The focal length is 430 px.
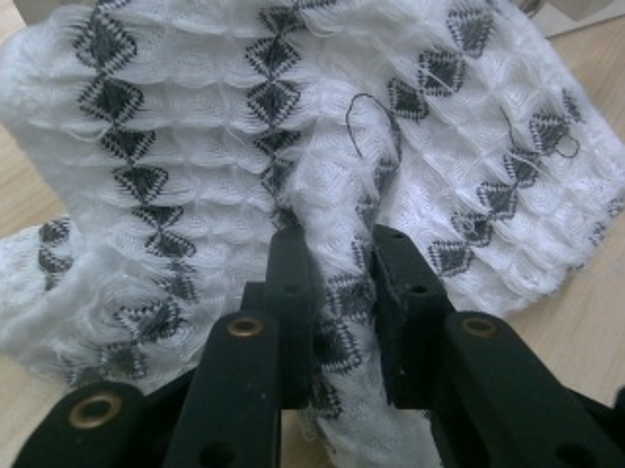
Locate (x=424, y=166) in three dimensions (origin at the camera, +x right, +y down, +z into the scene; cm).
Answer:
(3.2, -1.9, 12.3)

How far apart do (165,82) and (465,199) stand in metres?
0.084

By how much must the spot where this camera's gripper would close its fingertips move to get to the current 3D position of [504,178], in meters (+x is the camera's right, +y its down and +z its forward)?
(0.050, -0.024, 0.010)

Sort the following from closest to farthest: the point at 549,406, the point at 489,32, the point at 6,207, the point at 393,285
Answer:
the point at 549,406 < the point at 393,285 < the point at 489,32 < the point at 6,207

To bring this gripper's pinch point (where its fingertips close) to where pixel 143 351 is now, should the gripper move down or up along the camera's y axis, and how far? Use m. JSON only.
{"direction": "down", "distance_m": 0.019}

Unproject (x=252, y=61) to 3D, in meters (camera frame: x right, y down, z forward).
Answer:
(-0.013, -0.038, 0.092)

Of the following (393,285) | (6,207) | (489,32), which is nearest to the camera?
(393,285)

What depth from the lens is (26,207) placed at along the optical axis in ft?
0.437

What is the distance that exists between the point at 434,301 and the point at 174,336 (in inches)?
2.31

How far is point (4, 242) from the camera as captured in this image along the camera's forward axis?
100 mm

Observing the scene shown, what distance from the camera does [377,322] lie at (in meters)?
0.090

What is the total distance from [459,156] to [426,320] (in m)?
0.063

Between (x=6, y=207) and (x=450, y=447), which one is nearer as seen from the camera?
(x=450, y=447)

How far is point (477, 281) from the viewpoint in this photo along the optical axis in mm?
112

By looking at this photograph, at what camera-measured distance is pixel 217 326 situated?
0.070m

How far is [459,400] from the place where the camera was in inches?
2.70

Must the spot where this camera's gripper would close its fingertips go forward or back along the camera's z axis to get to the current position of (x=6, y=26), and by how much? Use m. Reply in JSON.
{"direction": "forward", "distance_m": 0.056}

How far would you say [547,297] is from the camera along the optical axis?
0.125m

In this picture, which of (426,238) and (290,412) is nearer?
(290,412)

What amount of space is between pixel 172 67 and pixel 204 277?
48 millimetres

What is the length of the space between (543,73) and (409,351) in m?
0.090

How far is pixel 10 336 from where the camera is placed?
0.089 metres

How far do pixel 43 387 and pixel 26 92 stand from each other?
6.3cm

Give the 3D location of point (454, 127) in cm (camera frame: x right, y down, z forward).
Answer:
(3.9, -2.9, 11.8)

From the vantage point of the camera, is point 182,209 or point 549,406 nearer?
point 549,406

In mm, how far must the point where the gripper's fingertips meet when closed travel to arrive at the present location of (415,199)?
32

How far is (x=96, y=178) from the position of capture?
0.304ft
